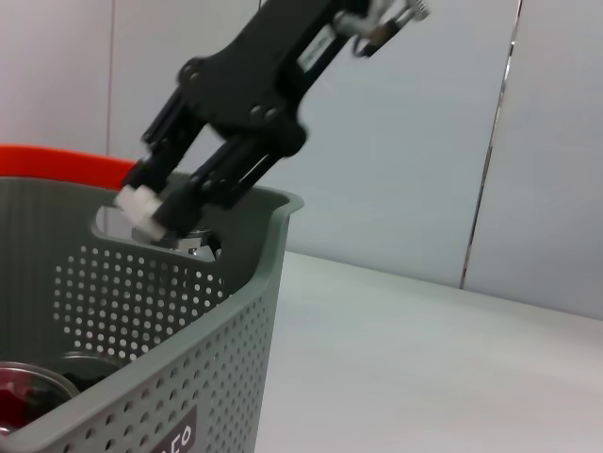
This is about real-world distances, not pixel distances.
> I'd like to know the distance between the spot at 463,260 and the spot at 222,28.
About 51.8 cm
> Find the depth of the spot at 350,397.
About 51.0 cm
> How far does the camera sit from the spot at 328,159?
About 91.2 cm
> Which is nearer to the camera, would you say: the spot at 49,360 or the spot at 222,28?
The spot at 49,360
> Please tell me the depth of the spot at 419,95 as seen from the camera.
About 84.3 cm
